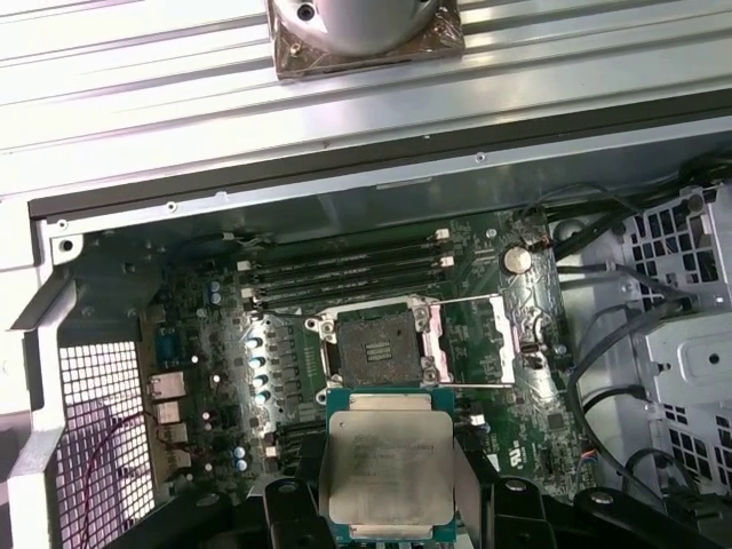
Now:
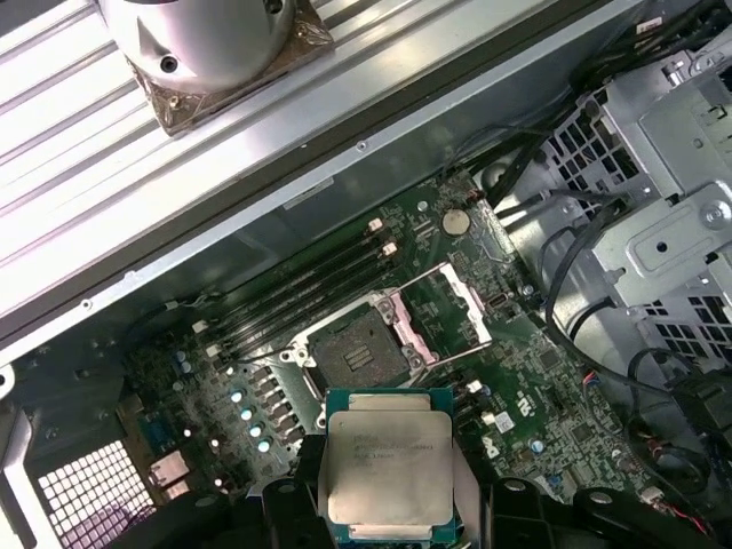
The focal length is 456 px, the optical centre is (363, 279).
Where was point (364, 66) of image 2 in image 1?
[482, 82]
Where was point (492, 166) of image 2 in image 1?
[570, 220]
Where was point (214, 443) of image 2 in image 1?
[215, 378]
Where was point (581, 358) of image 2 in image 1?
[587, 433]
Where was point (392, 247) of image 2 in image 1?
[450, 261]
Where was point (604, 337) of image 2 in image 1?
[614, 422]
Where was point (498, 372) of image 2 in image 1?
[503, 415]
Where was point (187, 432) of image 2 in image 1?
[194, 359]
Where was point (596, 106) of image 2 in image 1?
[700, 202]
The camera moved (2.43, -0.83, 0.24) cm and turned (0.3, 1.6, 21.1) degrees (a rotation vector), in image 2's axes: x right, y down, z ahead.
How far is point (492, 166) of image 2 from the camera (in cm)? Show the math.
In image 1: (570, 220)
Lens distortion: small
With the camera's turn undone = (570, 220) rotated by (-0.3, -1.6, -21.1) degrees = (521, 156)
Parallax in x = 521 − 492 = 29 px
Pixels from centre = 521 − 363 = 158 px
Depth = (focal length × move right − pixels from centre × move ahead) / parallax = (456 × 2.43 − 158 × 0.24) / 29 = (1108.08 − 37.92) / 29 = 1070.16 / 29 = 36.9 cm
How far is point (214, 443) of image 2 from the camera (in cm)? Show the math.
In image 1: (215, 378)
Lens distortion: small
With the camera's turn undone = (215, 378) rotated by (-0.3, -1.6, -21.1) degrees = (248, 431)
Parallax in x = 248 − 214 = 34 px
Pixels from centre = 248 − 363 = -115 px
Depth = (focal length × move right − pixels from centre × move ahead) / parallax = (456 × 2.43 − (-115) × 0.24) / 34 = (1108.08 − (-27.6)) / 34 = 1135.68 / 34 = 33.4 cm
